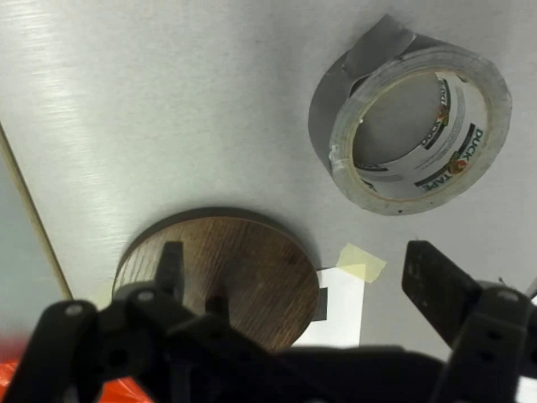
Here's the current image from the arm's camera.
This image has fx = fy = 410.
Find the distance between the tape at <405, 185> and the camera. roughly 263 millimetres
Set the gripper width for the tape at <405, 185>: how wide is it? roughly 108 millimetres
